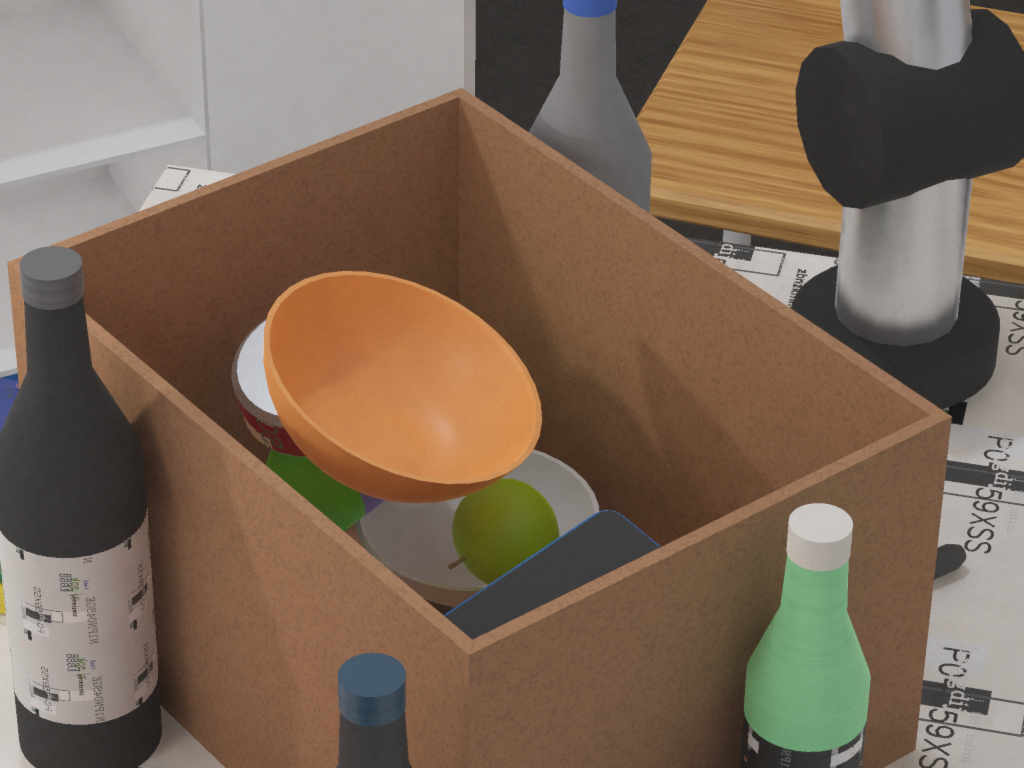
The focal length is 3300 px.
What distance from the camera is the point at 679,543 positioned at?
5.068 feet

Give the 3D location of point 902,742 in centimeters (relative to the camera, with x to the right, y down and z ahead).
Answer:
(20.7, 19.0, 174.5)

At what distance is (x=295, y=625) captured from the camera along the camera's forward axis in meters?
1.61

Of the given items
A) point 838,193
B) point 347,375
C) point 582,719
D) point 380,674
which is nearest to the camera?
point 380,674

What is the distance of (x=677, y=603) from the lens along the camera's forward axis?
5.114 feet

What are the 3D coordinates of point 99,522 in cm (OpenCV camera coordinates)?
(-20.5, 6.9, 163.6)

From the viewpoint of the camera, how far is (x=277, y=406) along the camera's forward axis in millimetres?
1677

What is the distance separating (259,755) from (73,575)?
0.460 feet

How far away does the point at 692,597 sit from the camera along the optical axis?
5.132 feet

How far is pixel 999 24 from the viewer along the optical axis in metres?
1.93

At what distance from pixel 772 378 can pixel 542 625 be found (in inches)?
11.06

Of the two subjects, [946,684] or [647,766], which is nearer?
[647,766]

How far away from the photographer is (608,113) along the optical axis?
1.85 meters

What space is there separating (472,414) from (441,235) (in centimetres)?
19.1

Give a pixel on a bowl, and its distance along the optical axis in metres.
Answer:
(397,387), 1.771 metres

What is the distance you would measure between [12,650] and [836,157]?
1.886 ft

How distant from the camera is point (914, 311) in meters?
1.99

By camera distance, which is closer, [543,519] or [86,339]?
[86,339]
